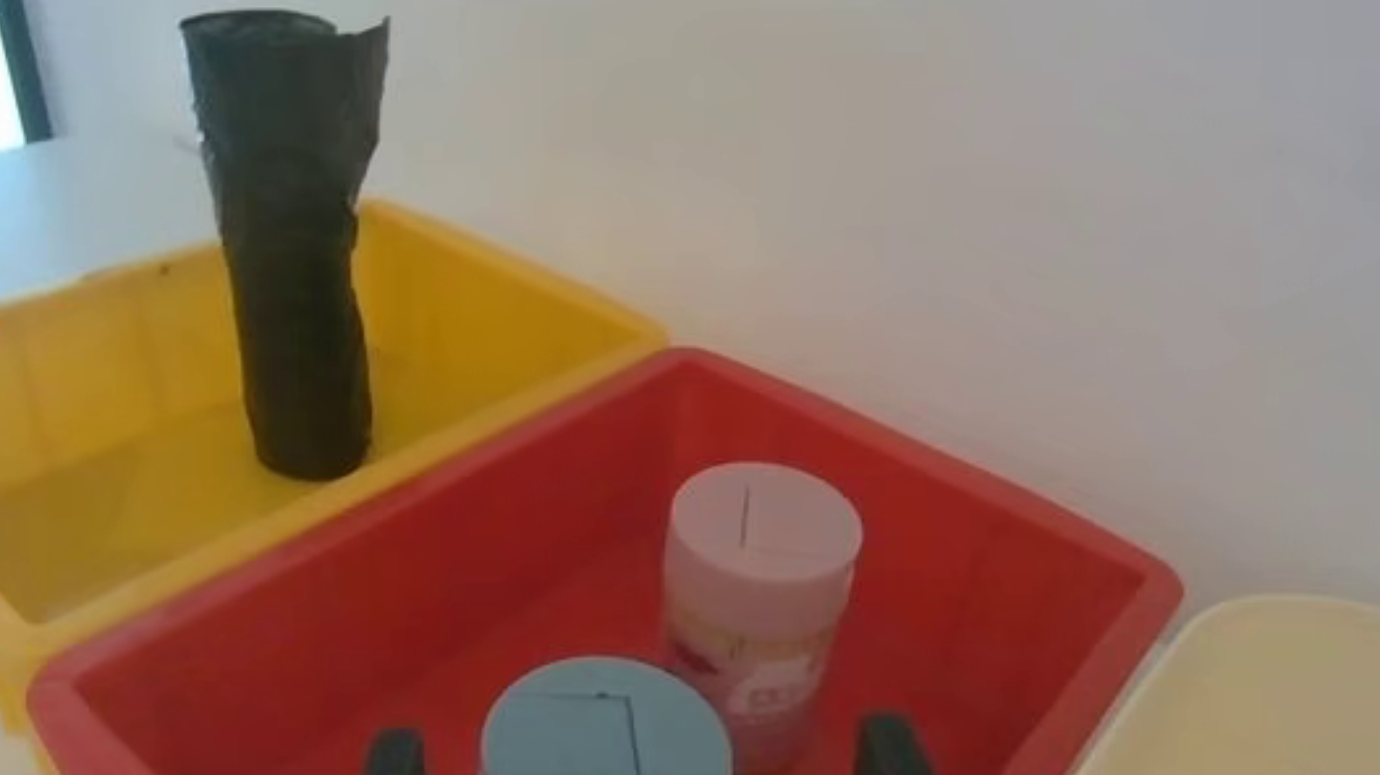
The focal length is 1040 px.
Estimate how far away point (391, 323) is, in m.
0.478
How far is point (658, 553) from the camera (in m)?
0.384
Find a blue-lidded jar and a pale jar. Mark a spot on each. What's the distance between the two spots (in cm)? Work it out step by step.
Blue-lidded jar: pixel (608, 771), depth ≈ 19.9 cm
Pale jar: pixel (760, 585), depth ≈ 25.3 cm
Difference across the image ≈ 5.0 cm
Depth difference = 25.3 − 19.9 = 5.4 cm
Total distance = √(difference across the image² + depth difference²) = √(5.0² + 5.4²) = 7.4 cm
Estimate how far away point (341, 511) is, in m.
0.283
